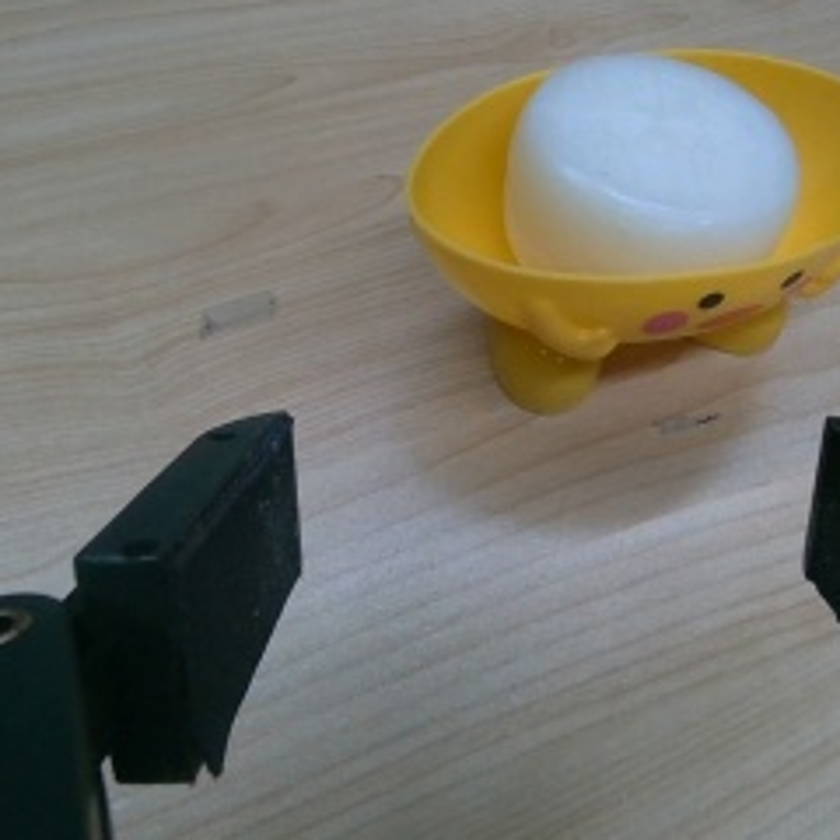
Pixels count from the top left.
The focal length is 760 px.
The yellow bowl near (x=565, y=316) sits 162 mm from the camera.
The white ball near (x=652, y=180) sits 158 mm from the camera.
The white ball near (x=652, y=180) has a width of 64 mm.
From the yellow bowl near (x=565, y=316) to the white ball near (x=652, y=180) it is 33 mm.
